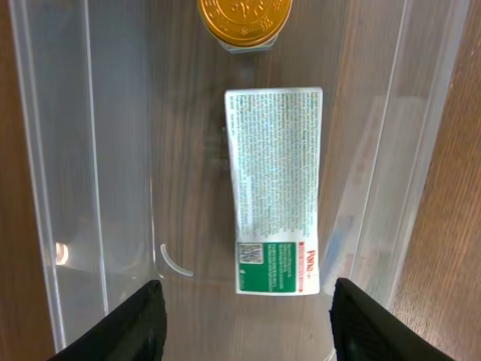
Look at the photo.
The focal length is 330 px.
Ignoring left-right and up-down, how far ahead of the fingers along the gripper's pointing direction is the gold lid? In mm, please.
Answer: 78
Say the move that gets the fingers lined up with the gold lid. In mm, please.
Answer: left: 2, then up: 73
